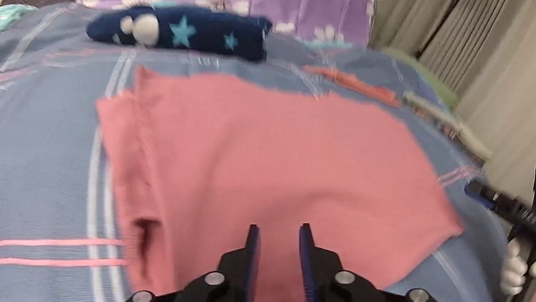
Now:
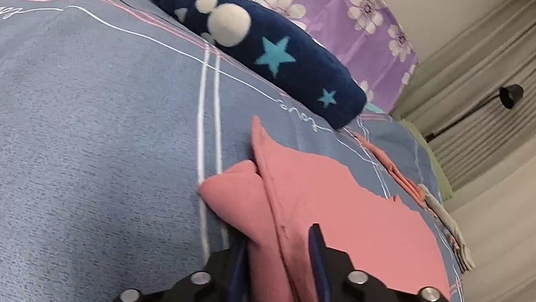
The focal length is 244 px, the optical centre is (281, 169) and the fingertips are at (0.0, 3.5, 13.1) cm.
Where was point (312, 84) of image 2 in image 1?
[218, 37]
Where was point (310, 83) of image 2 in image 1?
[216, 37]
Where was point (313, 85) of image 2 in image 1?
[218, 37]
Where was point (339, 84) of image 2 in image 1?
[234, 26]
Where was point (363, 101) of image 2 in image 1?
[260, 30]
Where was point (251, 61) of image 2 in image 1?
[171, 45]
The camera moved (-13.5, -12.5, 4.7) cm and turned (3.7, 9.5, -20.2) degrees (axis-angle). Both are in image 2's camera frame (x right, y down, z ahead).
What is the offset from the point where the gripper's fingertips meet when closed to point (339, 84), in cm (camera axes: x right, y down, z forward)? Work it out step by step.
Match in image 1: (234, 26)
Lens distortion: significant, but it mostly cancels in the depth
With the camera's turn undone = (234, 26) rotated by (-3.7, -9.5, 20.2) degrees = (244, 28)
Shift in x = 244 - 339 = -95 px
Pixels from centre = 244 - 281 = -37 px
Depth = (focal length · move right - pixels from centre · move ahead) / shift = (244 · (-13.5) - (-37) · 4.7) / (-95) = (-3294 - (-173.9)) / (-95) = -3120.1 / (-95) = 32.8 cm
Right of the camera ≈ 8.4 cm
Down from the camera ≈ -12.3 cm
Offset = (right, down, depth) - fingertips = (8.4, -12.3, 32.8) - (0.0, 3.5, 13.1) = (8.4, -15.8, 19.7) cm
If I closed now, would that point be between the fingertips? no
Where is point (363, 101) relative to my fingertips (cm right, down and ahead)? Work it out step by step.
Match in image 1: (260, 30)
Lens distortion: significant, but it mostly cancels in the depth
With the camera's turn undone = (260, 30) rotated by (-3.7, -9.5, 20.2) degrees = (267, 43)
Shift in x = 267 - 363 = -96 px
Pixels from centre = 267 - 281 = -14 px
Depth = (focal length · move right - pixels from centre · move ahead) / shift = (244 · (-13.5) - (-14) · 4.7) / (-96) = (-3294 - (-65.8)) / (-96) = -3228.2 / (-96) = 33.6 cm
Right of the camera ≈ 12.0 cm
Down from the camera ≈ -10.0 cm
Offset = (right, down, depth) - fingertips = (12.0, -10.0, 33.6) - (0.0, 3.5, 13.1) = (12.0, -13.5, 20.5) cm
If I closed now, would that point be between the fingertips? no
